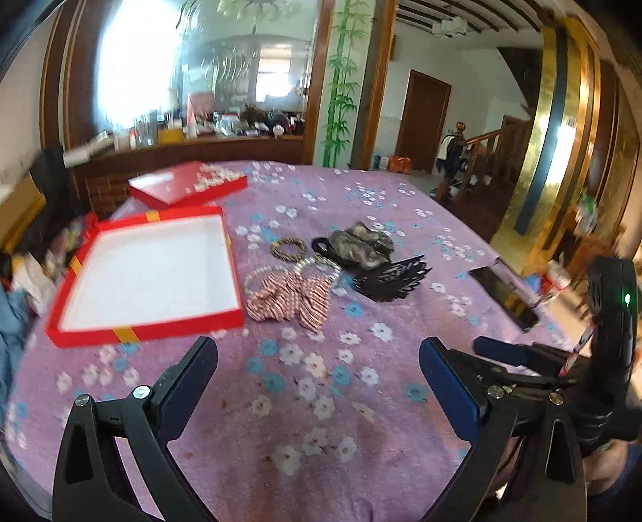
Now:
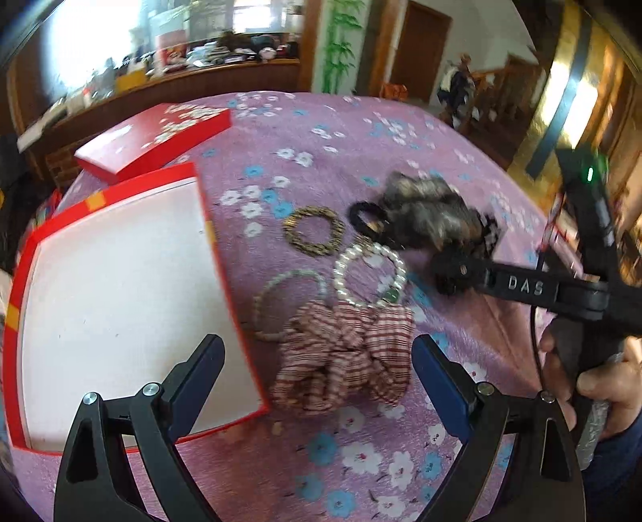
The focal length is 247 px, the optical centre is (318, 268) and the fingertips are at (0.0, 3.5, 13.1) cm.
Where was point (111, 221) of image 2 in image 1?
[160, 231]
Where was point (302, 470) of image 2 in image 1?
[254, 354]
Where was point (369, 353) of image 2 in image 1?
[300, 293]
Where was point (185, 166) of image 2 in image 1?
[215, 208]
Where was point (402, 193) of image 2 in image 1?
[340, 235]
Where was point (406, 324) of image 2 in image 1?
[324, 284]
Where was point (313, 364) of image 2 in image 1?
[268, 291]
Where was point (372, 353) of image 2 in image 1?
[302, 293]
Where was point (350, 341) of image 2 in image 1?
[290, 287]
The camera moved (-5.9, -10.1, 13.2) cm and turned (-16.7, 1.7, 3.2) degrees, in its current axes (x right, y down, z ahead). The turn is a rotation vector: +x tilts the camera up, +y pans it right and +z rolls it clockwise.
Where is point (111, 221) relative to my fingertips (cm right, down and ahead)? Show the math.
Same point in image 1: (160, 231)
Lens distortion: too large to triangulate
Estimated depth ≈ 20.3 cm
Right of the camera ≈ -23.6 cm
Down from the camera ≈ -5.4 cm
From the fingertips = (right, down, depth) − fingertips = (-23.6, -5.4, 20.3) − (0.0, 3.5, 13.1) = (-23.6, -8.9, 7.2) cm
If I closed now, would that point be between the fingertips? no
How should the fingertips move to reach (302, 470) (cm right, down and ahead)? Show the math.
Same point in image 1: (254, 354)
Lens distortion: too large to triangulate
Estimated depth ≈ 11.4 cm
Right of the camera ≈ -1.0 cm
Down from the camera ≈ 12.3 cm
From the fingertips = (right, down, depth) − fingertips = (-1.0, 12.3, 11.4) − (0.0, 3.5, 13.1) = (-1.0, 8.8, -1.7) cm
If I closed now, would that point be between the fingertips? no
